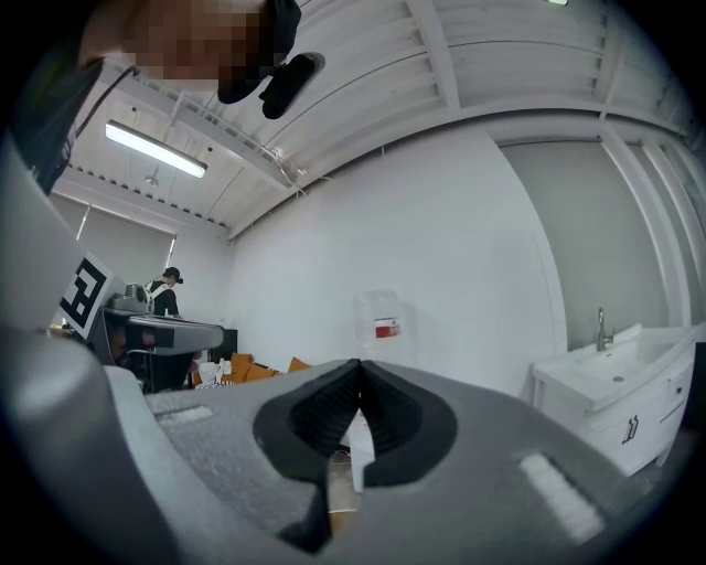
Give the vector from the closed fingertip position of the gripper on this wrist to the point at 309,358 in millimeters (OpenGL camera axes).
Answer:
(-418, -691, -1262)

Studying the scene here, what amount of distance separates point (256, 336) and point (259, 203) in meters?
1.922

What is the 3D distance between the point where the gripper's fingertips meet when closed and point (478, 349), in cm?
106.8

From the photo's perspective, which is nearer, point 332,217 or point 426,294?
point 426,294

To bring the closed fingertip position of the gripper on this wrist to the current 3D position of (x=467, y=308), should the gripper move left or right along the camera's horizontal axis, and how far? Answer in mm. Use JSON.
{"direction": "right", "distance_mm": 671}

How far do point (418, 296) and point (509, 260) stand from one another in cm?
62.0

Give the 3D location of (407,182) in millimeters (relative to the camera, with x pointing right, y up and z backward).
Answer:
(426, 778, -1266)

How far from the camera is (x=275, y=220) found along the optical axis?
2.182m

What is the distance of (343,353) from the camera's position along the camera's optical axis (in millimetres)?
1220

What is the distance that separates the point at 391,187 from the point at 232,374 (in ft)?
8.819

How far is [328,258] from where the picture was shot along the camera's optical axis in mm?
1506

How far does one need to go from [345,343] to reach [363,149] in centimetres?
179.1

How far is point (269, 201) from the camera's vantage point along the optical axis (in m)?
2.084

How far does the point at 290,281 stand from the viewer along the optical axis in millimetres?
1701

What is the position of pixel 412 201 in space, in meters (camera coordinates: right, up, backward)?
(0.434, 0.580, -1.214)

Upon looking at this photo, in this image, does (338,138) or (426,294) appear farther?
(338,138)

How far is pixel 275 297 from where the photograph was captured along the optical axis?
179.1 centimetres

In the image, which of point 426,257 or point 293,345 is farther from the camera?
point 293,345

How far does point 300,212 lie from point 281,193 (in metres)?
0.429

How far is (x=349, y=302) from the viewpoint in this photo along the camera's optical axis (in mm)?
1297

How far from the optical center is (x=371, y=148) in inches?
55.06

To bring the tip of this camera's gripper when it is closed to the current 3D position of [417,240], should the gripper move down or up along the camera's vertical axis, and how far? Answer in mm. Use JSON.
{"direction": "up", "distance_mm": 302}

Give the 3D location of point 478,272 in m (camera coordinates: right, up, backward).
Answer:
(0.746, 0.018, -0.893)

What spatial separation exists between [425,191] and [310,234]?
117.9 cm

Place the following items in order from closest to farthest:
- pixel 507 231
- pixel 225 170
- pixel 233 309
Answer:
pixel 507 231 < pixel 225 170 < pixel 233 309

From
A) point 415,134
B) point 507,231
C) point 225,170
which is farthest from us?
point 225,170

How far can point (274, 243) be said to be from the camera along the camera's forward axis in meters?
2.051
